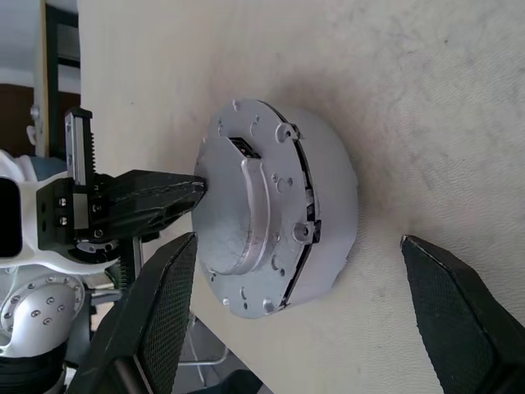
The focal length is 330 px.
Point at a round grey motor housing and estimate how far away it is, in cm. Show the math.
Pixel: (333, 205)
Edge pixels: (274, 107), (274, 313)
Size in the image = 313 - 107 = 206 px
Real size ~ 7.4 cm
Distance = focal length * real size / size in the image = 330 * 7.4 / 206 = 11.9 cm
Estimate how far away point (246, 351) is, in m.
0.210
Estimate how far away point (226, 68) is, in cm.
20.4
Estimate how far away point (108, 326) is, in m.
0.064
